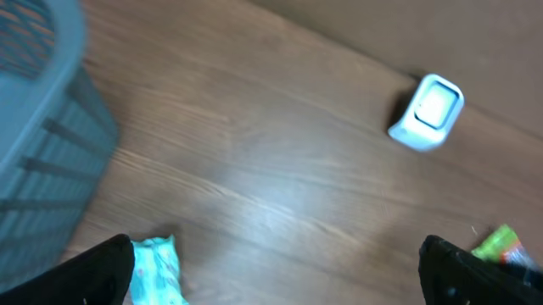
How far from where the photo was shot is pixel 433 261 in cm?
8.2

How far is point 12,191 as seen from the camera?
0.218 metres

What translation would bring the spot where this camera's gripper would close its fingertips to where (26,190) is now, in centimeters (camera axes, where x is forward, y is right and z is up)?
(14.2, -21.4, 0.2)

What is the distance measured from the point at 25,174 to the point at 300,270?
39.9 centimetres

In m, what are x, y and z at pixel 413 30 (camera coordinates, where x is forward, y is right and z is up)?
(0.517, 0.265, 0.235)

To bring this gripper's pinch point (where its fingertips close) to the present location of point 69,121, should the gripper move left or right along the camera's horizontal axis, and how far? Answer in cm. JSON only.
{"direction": "left", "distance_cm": 19.5}

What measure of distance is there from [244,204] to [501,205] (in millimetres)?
568

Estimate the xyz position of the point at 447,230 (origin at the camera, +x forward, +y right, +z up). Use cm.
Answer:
(55.6, 35.4, -15.7)

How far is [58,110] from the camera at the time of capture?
23.7 centimetres

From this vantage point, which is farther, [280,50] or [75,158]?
[280,50]

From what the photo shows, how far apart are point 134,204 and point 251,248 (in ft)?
0.666

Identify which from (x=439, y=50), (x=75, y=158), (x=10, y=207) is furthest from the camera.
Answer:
(x=439, y=50)

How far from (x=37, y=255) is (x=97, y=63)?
1.058 feet

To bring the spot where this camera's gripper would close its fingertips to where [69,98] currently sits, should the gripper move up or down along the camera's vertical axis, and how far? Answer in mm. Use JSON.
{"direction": "up", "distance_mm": 84}

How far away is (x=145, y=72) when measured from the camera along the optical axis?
1.609ft

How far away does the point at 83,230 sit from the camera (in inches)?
16.35

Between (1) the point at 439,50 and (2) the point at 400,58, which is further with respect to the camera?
(2) the point at 400,58

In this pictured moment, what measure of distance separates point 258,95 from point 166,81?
168 millimetres

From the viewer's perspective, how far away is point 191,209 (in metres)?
0.456

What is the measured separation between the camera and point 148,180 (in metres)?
0.451

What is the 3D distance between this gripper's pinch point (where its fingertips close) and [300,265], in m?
0.415

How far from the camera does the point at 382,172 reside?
0.553m

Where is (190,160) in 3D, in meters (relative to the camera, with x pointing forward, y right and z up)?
(0.474, -0.143, -0.012)

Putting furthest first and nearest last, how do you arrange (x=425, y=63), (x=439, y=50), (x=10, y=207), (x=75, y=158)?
(x=425, y=63) → (x=439, y=50) → (x=75, y=158) → (x=10, y=207)

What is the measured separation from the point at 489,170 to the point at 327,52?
45.5 cm

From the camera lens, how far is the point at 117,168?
1.460 ft

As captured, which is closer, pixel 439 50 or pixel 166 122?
pixel 166 122
